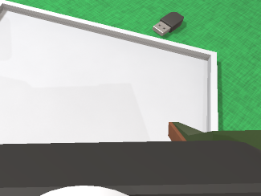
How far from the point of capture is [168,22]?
297 millimetres

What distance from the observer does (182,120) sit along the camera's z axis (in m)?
0.241

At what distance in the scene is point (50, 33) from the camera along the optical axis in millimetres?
267

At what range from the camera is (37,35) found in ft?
0.860

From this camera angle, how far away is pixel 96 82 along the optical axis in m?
0.246

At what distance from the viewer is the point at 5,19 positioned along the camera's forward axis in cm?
26.6
